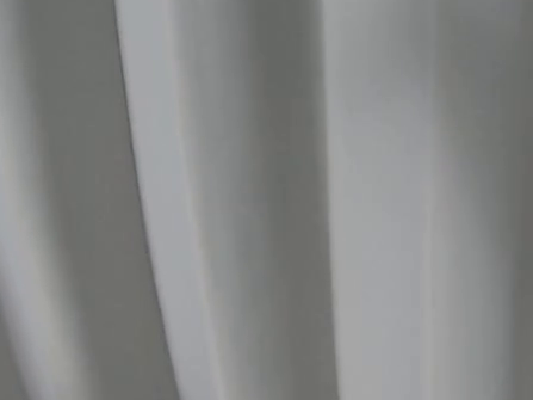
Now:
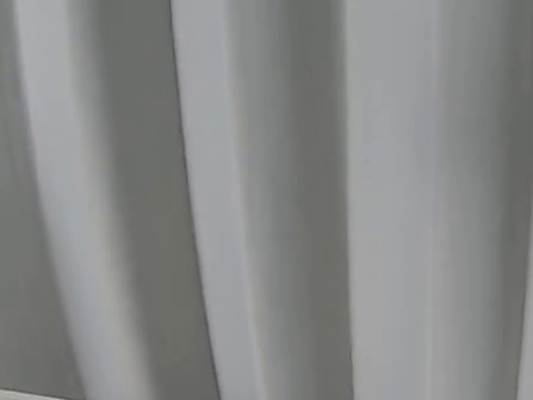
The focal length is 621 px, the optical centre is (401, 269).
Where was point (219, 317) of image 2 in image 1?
[181, 371]
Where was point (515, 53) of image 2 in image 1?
[528, 54]
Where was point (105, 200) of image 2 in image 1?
[37, 242]
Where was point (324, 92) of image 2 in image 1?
[294, 106]
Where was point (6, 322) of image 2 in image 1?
out of view
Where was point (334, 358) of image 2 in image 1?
out of view
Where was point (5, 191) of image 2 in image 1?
out of view
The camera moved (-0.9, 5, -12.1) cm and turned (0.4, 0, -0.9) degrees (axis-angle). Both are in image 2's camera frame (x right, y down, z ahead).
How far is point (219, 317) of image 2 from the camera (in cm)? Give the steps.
Match in image 1: (181, 371)
Lens distortion: too large to triangulate
Estimated depth ≈ 75.4 cm
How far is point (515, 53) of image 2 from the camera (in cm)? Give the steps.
Match in image 1: (528, 54)
Lens distortion: too large to triangulate
Estimated depth ≈ 62.1 cm
